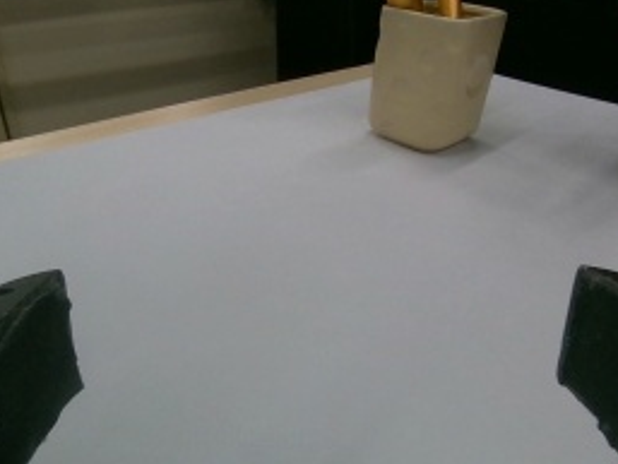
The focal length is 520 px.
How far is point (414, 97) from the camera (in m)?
0.42
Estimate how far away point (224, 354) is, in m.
0.24
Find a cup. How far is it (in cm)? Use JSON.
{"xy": [436, 73], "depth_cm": 40.6}
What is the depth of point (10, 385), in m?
0.07
